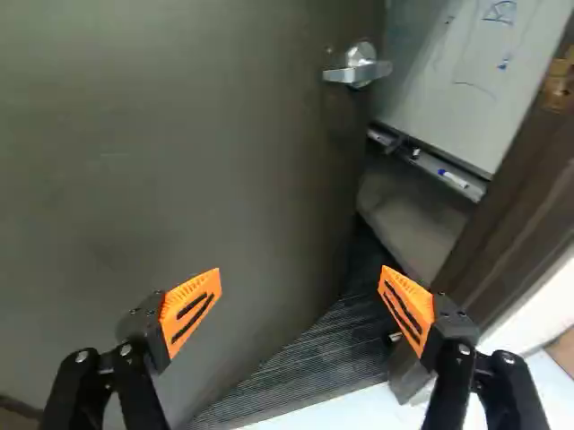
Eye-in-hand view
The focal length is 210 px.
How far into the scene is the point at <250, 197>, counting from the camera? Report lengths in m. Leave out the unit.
0.433
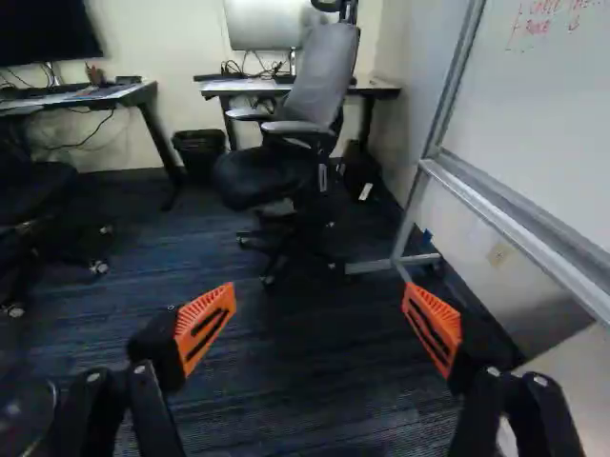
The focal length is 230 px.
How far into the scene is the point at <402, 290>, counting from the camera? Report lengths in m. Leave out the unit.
1.166
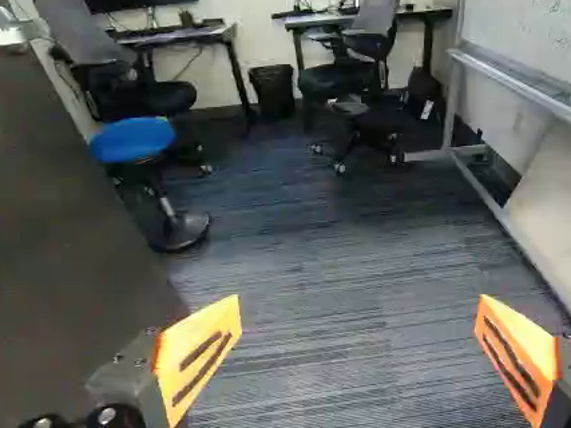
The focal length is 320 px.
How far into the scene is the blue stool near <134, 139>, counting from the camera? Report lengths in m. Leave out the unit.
1.420
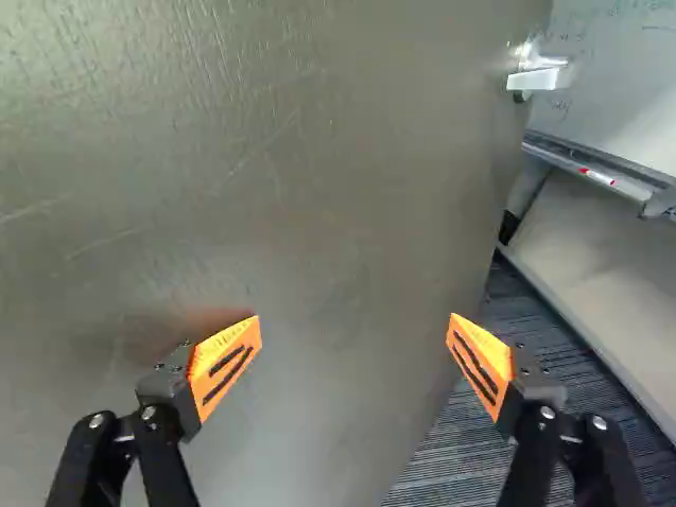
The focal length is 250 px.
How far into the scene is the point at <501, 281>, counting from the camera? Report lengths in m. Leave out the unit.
1.312
